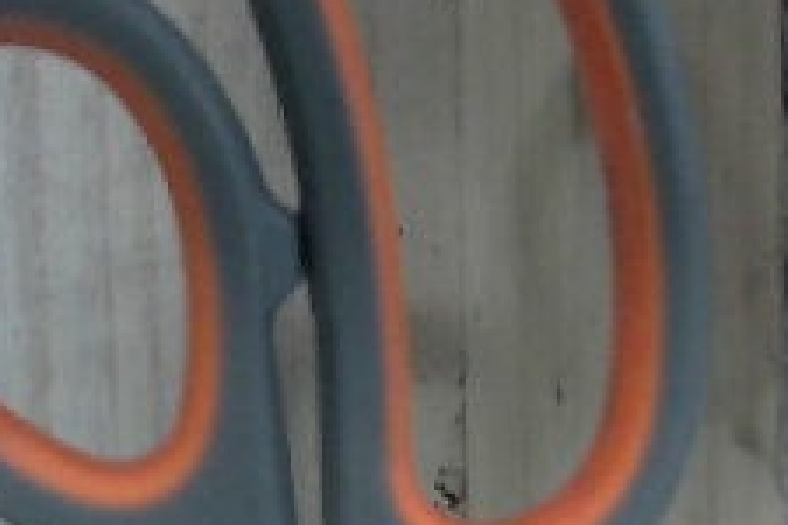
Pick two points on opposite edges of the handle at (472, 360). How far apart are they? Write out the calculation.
Physical span ≈ 3.5 cm
Edges: (323, 377), (703, 335)
Span in pixels = sqrt((703 - 323)^2 + (377 - 335)^2) = 382 px
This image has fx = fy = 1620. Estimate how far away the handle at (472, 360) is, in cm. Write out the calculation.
Depth = focal length * physical span / span in pixels = 1620 * 3.5 / 382 = 14.8 cm
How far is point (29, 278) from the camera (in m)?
0.214
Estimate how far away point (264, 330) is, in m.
0.143
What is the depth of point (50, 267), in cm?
21.4
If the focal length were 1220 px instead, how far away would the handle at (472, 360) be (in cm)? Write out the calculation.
Depth = focal length * physical span / span in pixels = 1220 * 3.5 / 382 = 11.2 cm
